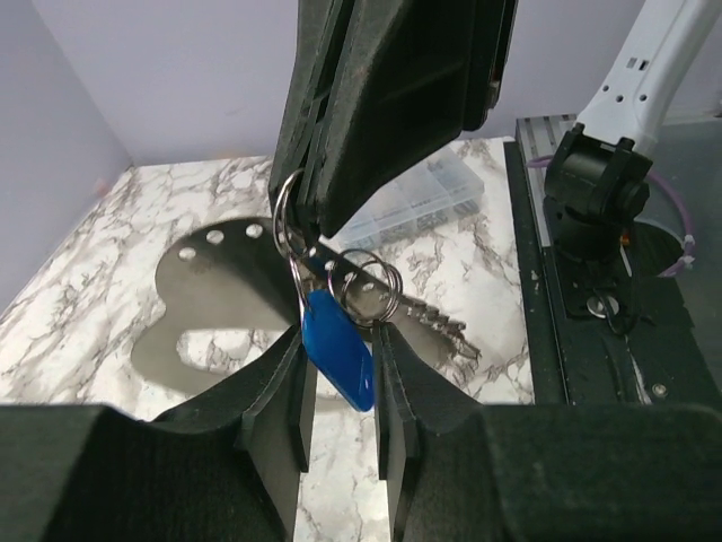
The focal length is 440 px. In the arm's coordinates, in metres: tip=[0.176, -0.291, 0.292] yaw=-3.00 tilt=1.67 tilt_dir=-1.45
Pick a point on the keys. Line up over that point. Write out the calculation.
Keys: at (340, 353)
Spot straight below the gripper: (344, 332)
Offset right in the picture: about 0.003 m
Offset up in the picture: about -0.018 m
Picture right, in the arm's axes = (cos(yaw), sin(yaw)) = (cos(-3.00), sin(-3.00)) = (-0.990, -0.141)
Picture up, in the arm's axes = (-sin(yaw), cos(yaw)) = (0.141, -0.990)
Move = offset right * picture right + offset up * picture up = 0.003 * (-0.990, -0.141) + (-0.018) * (0.141, -0.990) = (-0.006, 0.017) m
Target = tip + move = (0.176, -0.291) + (-0.006, 0.017) = (0.170, -0.274) m
Length of the move = sqrt((-0.006)^2 + 0.017^2) = 0.018 m
Lined up already (within 0.02 m)? 0.018 < 0.02, so yes
